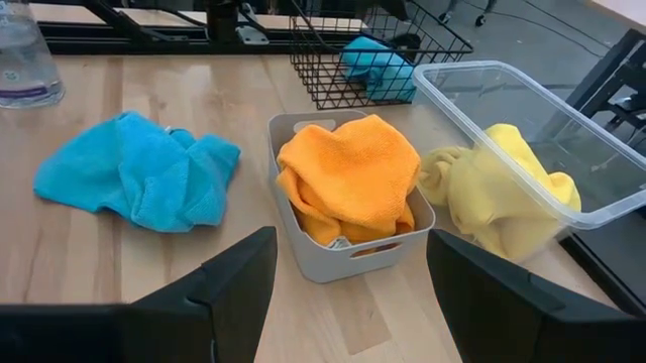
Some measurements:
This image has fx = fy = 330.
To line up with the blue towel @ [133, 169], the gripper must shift left.
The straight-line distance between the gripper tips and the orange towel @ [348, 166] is twenty-two centimetres.
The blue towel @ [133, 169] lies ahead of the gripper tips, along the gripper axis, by twenty-two centimetres.
